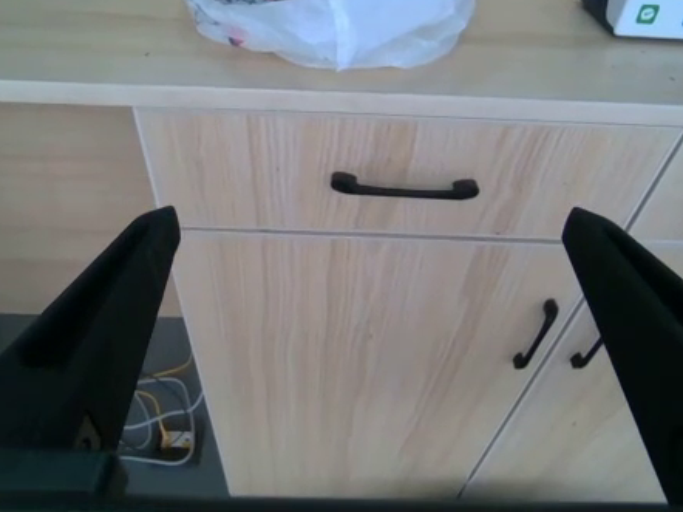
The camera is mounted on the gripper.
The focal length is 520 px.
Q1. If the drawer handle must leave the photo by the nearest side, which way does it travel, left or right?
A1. Right

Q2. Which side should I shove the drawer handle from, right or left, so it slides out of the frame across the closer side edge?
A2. Left

